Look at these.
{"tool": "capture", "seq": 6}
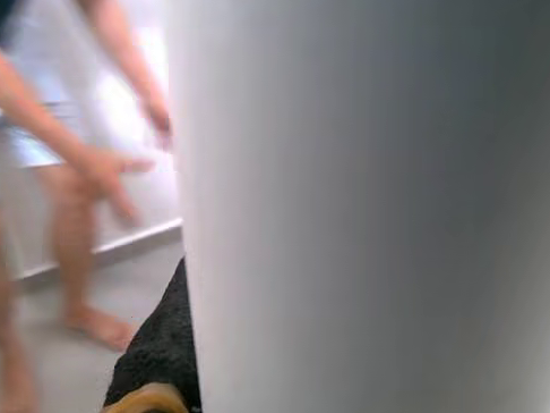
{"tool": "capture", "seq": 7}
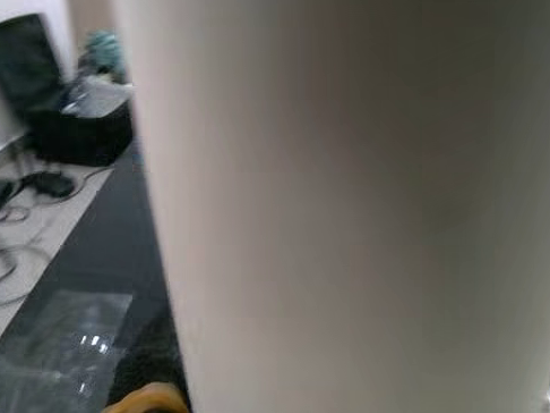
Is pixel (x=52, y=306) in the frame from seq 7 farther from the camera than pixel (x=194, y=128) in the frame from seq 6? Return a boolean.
True
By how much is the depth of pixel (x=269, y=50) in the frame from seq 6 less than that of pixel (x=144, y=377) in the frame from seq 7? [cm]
2.6 centimetres
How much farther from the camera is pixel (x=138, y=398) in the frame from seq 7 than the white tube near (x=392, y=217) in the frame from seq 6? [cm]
2.0 centimetres
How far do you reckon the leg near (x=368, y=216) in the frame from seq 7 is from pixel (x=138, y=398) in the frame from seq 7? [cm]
4.5 centimetres
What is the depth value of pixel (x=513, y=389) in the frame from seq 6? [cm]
5.4 centimetres
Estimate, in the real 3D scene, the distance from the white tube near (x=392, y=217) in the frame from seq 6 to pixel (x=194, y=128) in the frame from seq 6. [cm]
2.4 centimetres
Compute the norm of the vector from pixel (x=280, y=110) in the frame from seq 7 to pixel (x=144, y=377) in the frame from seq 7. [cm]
4.8 centimetres
